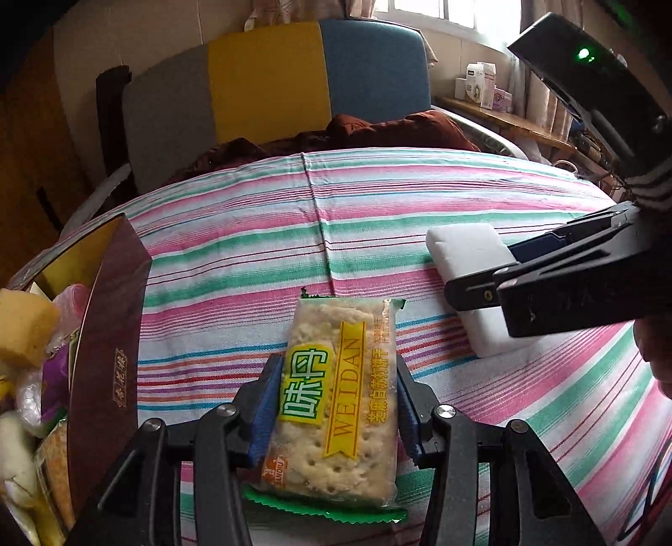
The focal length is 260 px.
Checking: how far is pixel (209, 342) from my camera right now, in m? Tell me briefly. In camera coordinates, pixel (209, 342) has a depth of 0.135 metres.
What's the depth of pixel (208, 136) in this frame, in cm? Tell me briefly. Measured from the camera, pixel (208, 136) is 66.3 centimetres away.
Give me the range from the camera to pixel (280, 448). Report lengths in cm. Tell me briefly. The camera sees pixel (280, 448) at a depth of 8.2 centimetres.
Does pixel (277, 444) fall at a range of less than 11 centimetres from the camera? Yes.
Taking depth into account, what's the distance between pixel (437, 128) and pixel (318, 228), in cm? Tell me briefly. Pixel (318, 228) lies at a distance from pixel (437, 128) of about 35.3 centimetres.
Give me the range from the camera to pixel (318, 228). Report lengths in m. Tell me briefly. The z-distance from the camera to pixel (318, 228) is 0.202 metres.
